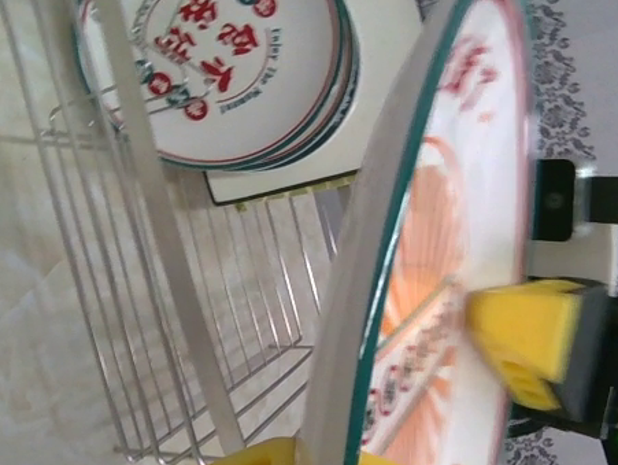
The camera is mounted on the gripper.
Estimate the distance that separates the held plate at (433, 269) and the white square plate at (295, 180). Measure in cm.
30.4 centimeters.
Measure point (418, 403) to point (81, 207), straight line. Measure in cm.
27.5 centimeters.
is point (137, 28) more distant from the lens than point (377, 109)
Nope.
Could you check which is nearer to the camera, the white square plate at (295, 180) or point (437, 361)?
Point (437, 361).
What distance separates the held plate at (433, 269) from the camera? Measure in cm.
15.9 centimeters.
